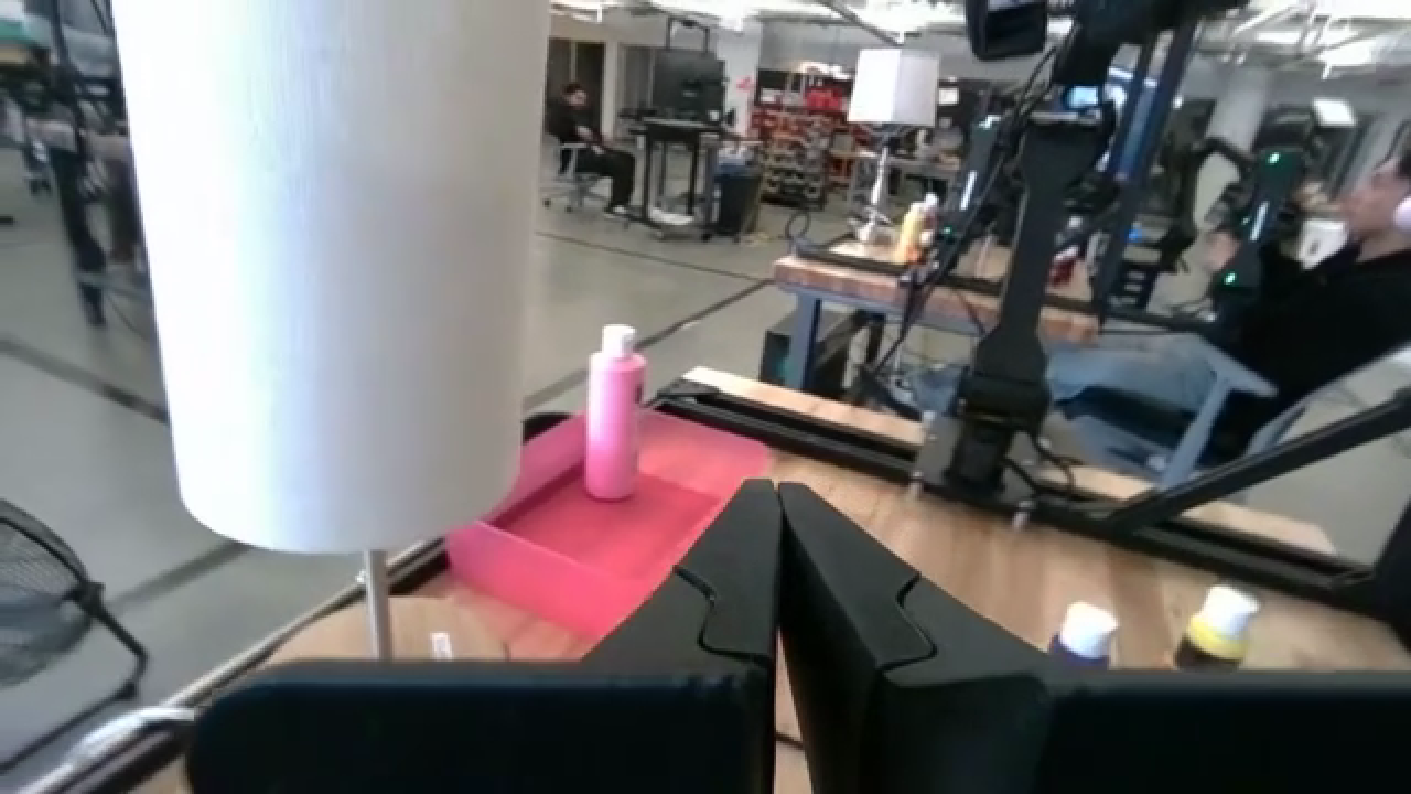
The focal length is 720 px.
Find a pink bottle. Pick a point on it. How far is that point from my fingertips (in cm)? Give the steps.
Where the fingertips would meet: pixel (775, 528), depth ≈ 11.0 cm
Pink bottle: pixel (614, 365), depth ≈ 64.1 cm
Forward = object depth - fingertip depth = 64.1 - 11.0 = 53.1 cm
Right of the fingertips ≈ -9.6 cm
Down from the fingertips ≈ -5.3 cm
Total distance = sqrt(forward^2 + right^2 + down^2) = sqrt(53.1^2 + (-9.6)^2 + (-5.3)^2) = 54.2 cm
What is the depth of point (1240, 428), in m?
1.85
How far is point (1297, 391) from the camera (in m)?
1.68
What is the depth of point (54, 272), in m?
3.91
